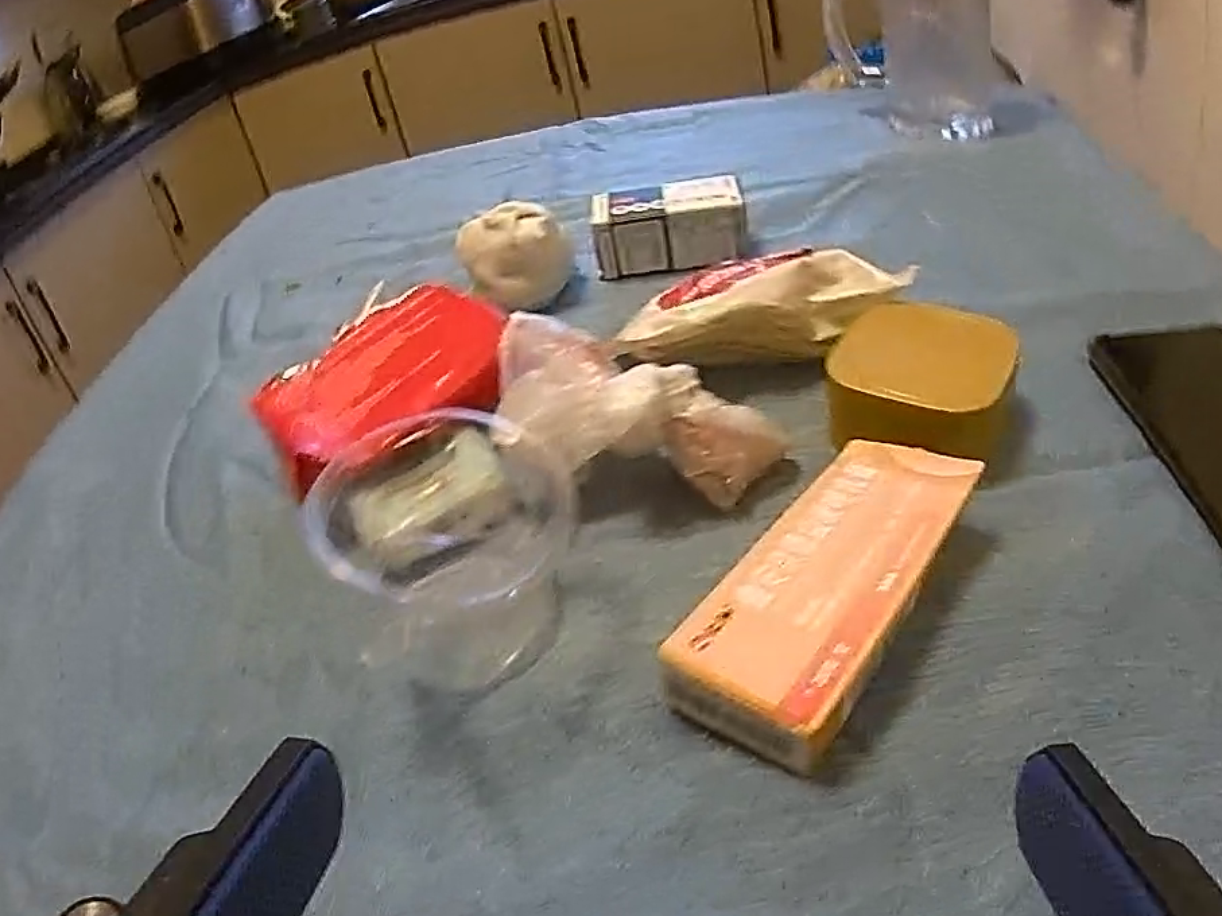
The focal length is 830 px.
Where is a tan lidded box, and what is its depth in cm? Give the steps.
Pixel: (922, 385)
Endpoints: (823, 371), (1014, 387)
Apparent size = sqrt((1014 - 823)^2 + (387 - 371)^2) = 192 px
True size: about 6.7 cm
Distance = focal length * true size / apparent size = 830 * 6.7 / 192 = 29.0 cm
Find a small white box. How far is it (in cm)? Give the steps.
Pixel: (682, 221)
Endpoints: (592, 241), (749, 216)
Apparent size = sqrt((749 - 592)^2 + (241 - 216)^2) = 159 px
True size: about 8.0 cm
Distance = focal length * true size / apparent size = 830 * 8.0 / 159 = 41.8 cm
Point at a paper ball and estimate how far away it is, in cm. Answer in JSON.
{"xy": [513, 251], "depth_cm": 38.1}
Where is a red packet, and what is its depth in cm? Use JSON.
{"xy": [381, 385], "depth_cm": 31.3}
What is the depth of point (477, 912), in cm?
18.6
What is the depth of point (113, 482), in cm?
36.4
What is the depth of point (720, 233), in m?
0.403
